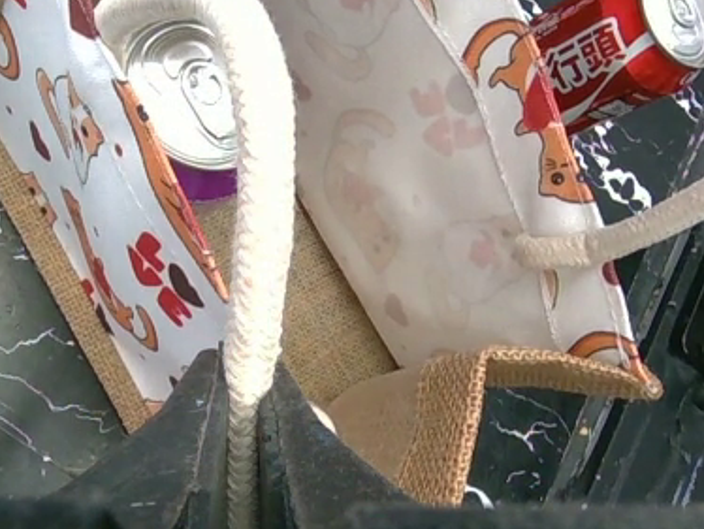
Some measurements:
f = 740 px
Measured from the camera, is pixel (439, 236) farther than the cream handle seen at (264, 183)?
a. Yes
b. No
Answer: a.
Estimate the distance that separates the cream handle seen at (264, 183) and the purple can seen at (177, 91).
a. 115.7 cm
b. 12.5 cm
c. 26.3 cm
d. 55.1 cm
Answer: b.
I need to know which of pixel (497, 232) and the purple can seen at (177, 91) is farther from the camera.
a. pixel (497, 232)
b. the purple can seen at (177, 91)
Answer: a.
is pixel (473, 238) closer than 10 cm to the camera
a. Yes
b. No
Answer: b.
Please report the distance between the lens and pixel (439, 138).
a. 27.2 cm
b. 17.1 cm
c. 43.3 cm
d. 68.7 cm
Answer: a.
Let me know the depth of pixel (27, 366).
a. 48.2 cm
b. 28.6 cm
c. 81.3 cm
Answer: b.
